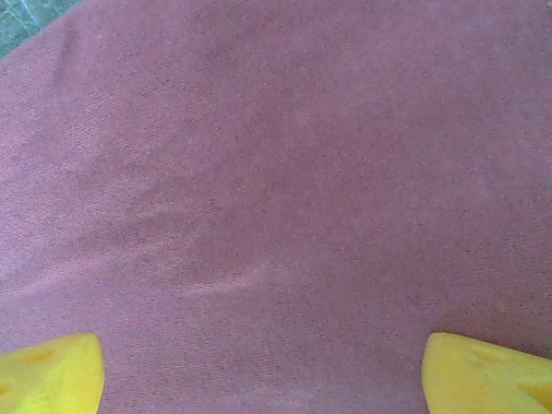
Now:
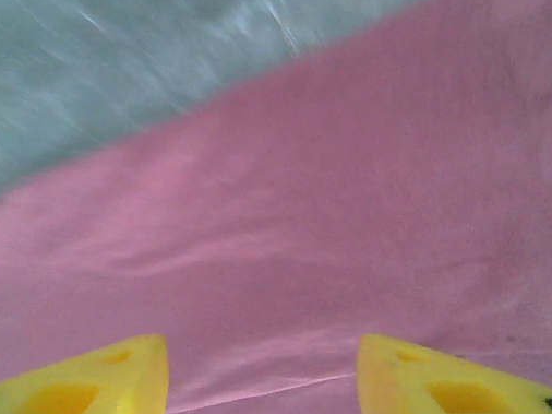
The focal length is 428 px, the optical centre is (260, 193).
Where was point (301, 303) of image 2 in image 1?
[280, 348]
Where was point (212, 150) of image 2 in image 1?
[124, 110]
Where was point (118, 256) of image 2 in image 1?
[12, 276]
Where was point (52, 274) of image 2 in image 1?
out of view
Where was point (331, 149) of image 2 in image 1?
[313, 97]
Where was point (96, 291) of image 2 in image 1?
out of view
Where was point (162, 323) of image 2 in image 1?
hidden
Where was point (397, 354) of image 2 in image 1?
on the gripper
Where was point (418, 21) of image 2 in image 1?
out of view
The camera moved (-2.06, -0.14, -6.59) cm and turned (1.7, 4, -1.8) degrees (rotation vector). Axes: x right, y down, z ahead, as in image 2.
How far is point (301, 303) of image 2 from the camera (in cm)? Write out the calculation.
Match in image 1: (280, 348)
Lens distortion: small
With the camera's turn undone = (280, 348) rotated by (-1.7, -4, 1.8) degrees = (245, 363)
Parallax in y = 363 - 303 = 60 px
Pixels from centre = 363 - 193 = 170 px
Depth = (focal length * move down - pixels from centre * move ahead) / parallax = (428 * (-0.14) - 170 * (-6.59)) / 60 = (-59.92 - (-1120.3)) / 60 = 1060.38 / 60 = 17.7 cm
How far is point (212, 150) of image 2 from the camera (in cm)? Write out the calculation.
Match in image 1: (124, 110)
Lens distortion: small
With the camera's turn undone = (124, 110) rotated by (-1.7, -4, 1.8) degrees = (94, 116)
Parallax in x = 94 - 212 = -118 px
Pixels from centre = 94 - 260 = -166 px
Depth = (focal length * move right - pixels from centre * move ahead) / parallax = (428 * (-2.06) - (-166) * (-6.59)) / (-118) = (-881.68 - 1093.94) / (-118) = -1975.62 / (-118) = 16.7 cm
